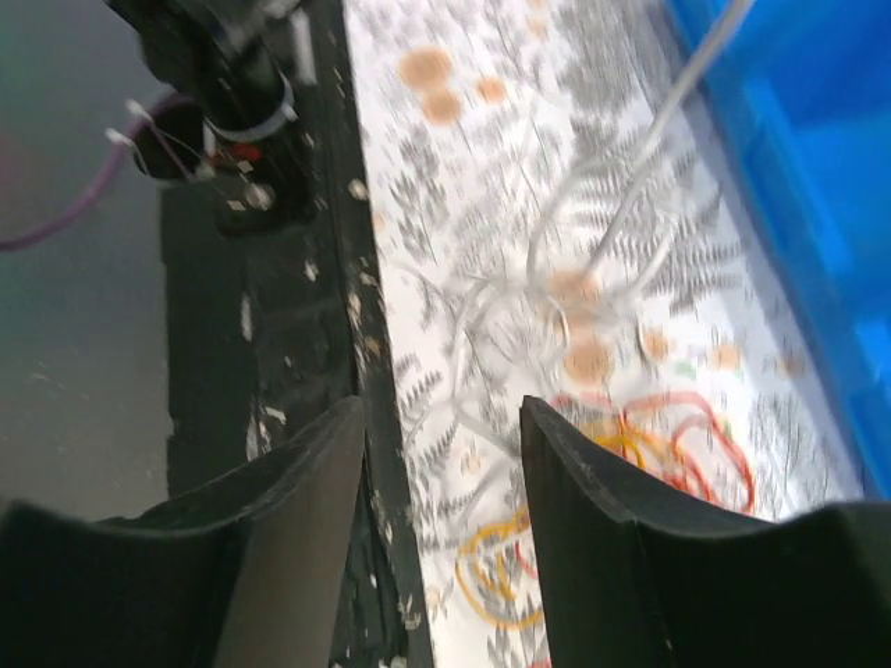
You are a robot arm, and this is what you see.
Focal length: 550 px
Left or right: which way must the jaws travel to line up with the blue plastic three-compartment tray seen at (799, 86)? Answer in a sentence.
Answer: To bring the tool in line with the blue plastic three-compartment tray seen at (799, 86), nudge it right.
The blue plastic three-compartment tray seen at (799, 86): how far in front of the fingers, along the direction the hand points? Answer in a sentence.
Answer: The blue plastic three-compartment tray seen at (799, 86) lies ahead of the gripper tips, along the gripper axis, by 24.2 cm.
